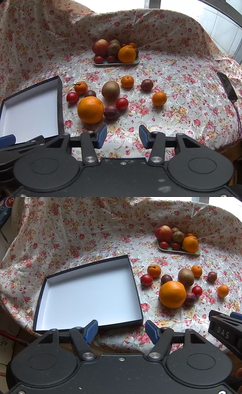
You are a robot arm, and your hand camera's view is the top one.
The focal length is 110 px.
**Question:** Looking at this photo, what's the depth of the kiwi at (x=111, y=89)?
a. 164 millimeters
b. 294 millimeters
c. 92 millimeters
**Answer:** b

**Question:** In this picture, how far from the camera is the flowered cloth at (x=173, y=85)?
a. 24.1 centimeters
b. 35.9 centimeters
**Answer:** b

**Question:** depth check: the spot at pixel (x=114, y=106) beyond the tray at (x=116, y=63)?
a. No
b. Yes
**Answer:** a

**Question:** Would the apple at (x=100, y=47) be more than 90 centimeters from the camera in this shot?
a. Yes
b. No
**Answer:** b

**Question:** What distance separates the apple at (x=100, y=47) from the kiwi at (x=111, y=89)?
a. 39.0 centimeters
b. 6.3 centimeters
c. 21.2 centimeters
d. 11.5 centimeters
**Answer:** c

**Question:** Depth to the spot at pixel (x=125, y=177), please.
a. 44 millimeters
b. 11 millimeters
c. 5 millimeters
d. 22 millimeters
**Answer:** a

